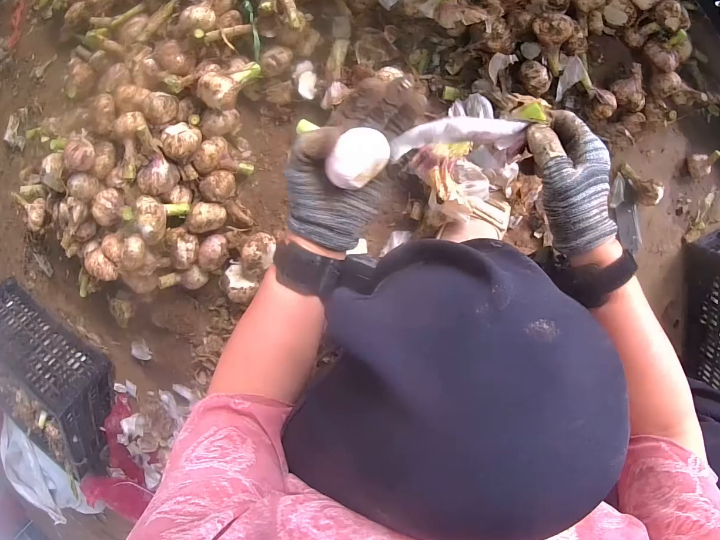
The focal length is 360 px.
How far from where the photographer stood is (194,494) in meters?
0.17

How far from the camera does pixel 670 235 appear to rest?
488 millimetres

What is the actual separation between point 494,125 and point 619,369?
216 mm

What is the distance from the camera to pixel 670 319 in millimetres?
570

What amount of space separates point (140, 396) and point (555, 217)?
842 mm

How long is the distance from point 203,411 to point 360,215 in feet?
0.72

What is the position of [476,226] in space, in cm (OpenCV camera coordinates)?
(15.2, -5.7, 45.5)

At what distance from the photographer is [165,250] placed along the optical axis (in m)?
0.46

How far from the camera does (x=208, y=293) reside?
0.58 m

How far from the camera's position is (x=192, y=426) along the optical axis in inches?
10.47

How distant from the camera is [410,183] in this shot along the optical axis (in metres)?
0.48

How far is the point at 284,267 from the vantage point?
307 mm

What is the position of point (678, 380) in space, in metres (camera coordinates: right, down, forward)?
(0.264, 0.099, 0.207)

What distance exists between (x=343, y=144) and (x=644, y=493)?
1.186 feet

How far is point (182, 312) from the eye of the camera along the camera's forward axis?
59.1 centimetres

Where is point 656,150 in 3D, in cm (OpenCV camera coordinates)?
(49.3, -20.6, 43.5)

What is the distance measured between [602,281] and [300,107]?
1.399ft
